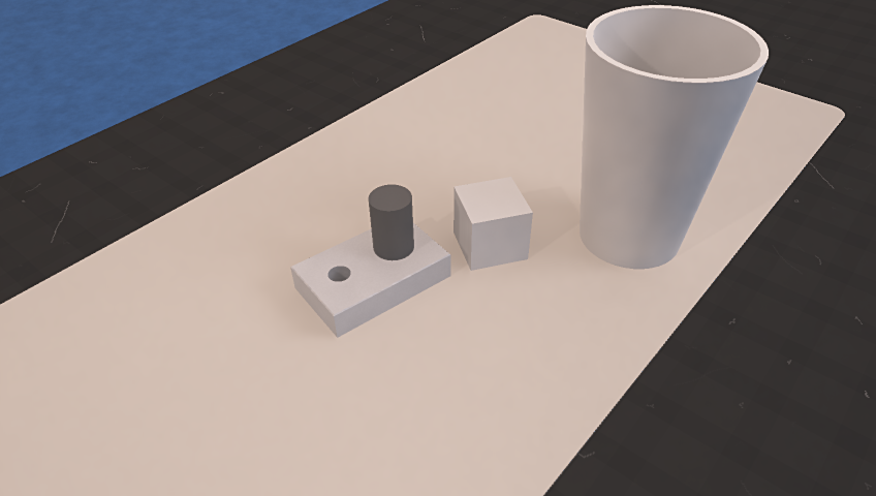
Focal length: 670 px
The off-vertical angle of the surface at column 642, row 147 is 6 deg.
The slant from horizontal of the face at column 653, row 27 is 84 deg.
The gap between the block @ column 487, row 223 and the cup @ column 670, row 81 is 2.8 centimetres.
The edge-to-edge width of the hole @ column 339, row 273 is 1.1 centimetres.
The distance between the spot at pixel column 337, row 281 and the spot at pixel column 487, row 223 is 7.6 centimetres.
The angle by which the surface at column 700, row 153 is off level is 84 deg.
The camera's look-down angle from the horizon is 42 deg.
